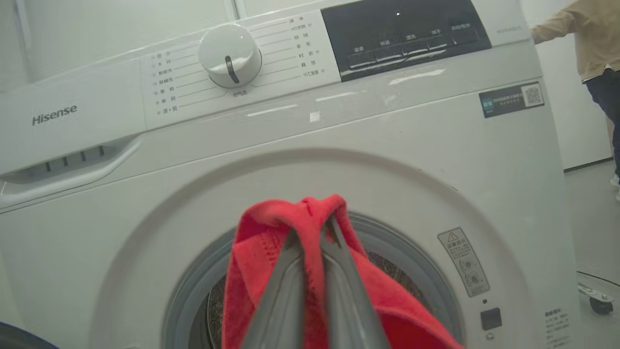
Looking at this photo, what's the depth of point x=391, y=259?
I'd say 233 mm.
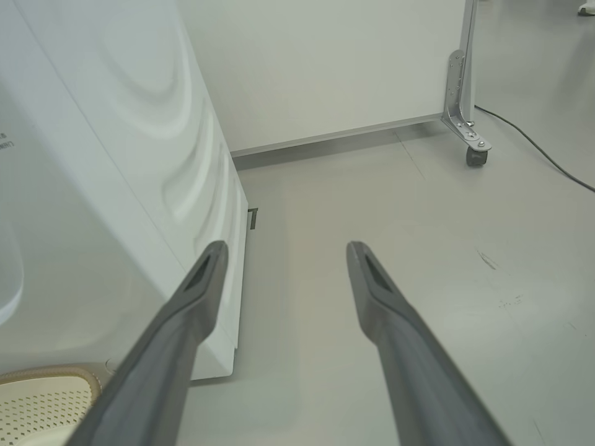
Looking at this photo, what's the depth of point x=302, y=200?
I'd say 805 mm.
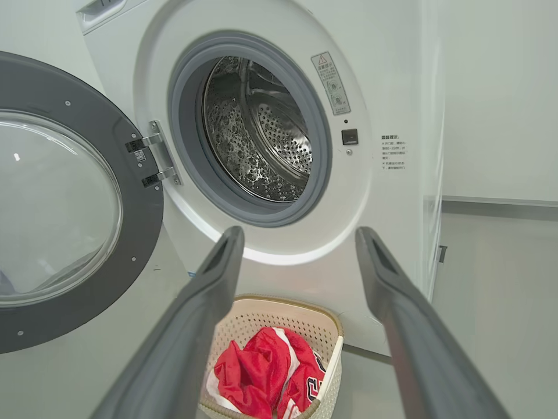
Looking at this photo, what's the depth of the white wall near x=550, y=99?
I'd say 706 mm.
